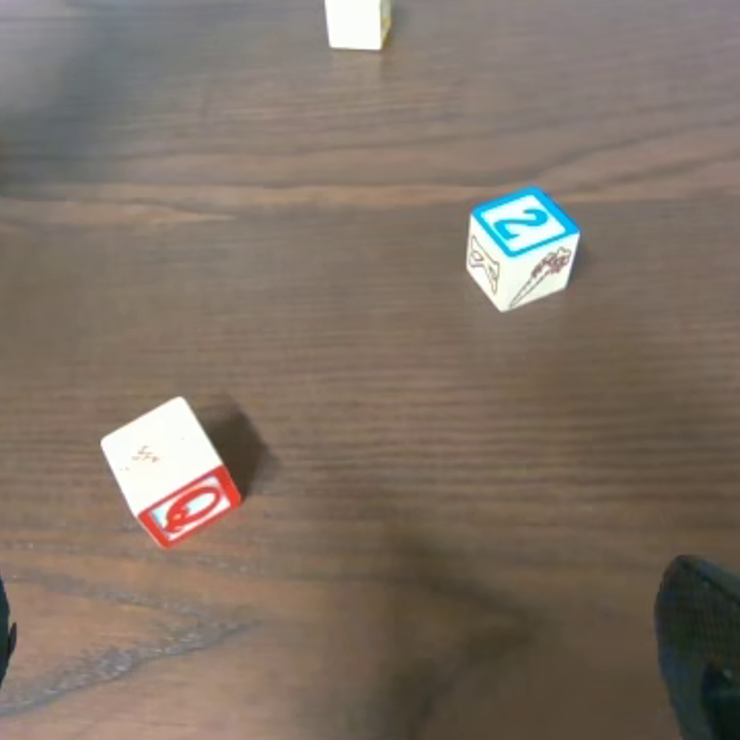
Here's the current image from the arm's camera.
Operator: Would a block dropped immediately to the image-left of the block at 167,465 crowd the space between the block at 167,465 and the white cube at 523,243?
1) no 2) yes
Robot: 1
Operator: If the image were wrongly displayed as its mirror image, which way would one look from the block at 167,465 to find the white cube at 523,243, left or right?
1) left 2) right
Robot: 1
